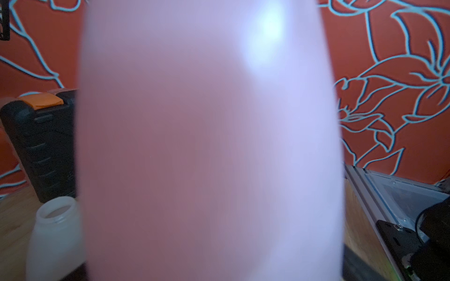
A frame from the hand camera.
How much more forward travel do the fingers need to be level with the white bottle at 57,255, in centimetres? The forward offset of the white bottle at 57,255 from the gripper's fingertips along the tool axis is 2 cm.
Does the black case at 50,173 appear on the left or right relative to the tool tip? Compared with the jaws, the black case at 50,173 is off to the left.
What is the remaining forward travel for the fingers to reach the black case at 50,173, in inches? Measured along the approach axis, the fingertips are short of the black case at 50,173 by 6 in.
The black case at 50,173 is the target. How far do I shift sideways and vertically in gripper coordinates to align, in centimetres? In the gripper's own frame, pointing the fingers straight at the black case at 50,173 calls for a shift of 29 cm to the left and 8 cm down.
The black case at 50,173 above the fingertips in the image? Yes.
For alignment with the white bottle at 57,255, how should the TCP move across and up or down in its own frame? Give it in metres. Aligning the claw with the white bottle at 57,255 in the gripper's frame takes 0.15 m to the left and 0.07 m down.
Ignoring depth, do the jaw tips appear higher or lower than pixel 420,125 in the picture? In the picture, the jaw tips appear lower than pixel 420,125.
